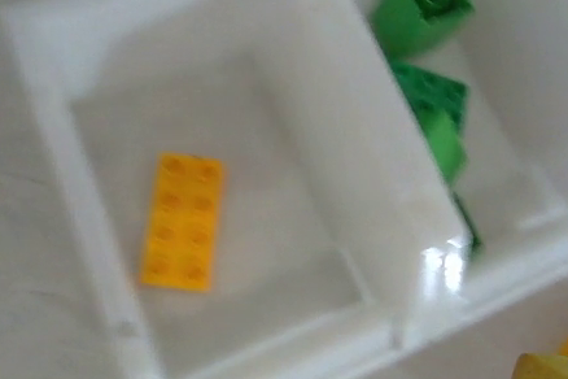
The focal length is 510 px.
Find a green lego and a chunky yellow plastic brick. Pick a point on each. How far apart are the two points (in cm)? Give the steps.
Green lego: pixel (427, 4), depth ≈ 25.5 cm
Chunky yellow plastic brick: pixel (179, 253), depth ≈ 24.0 cm
Difference in the image plane ≈ 17.4 cm
Depth difference = 25.5 - 24.0 = 1.5 cm
Distance = √(difference in the image plane² + depth difference²) = √(17.4² + 1.5²) = 17.5 cm
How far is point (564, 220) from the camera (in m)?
0.255
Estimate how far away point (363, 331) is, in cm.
21.1
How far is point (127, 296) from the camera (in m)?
0.172
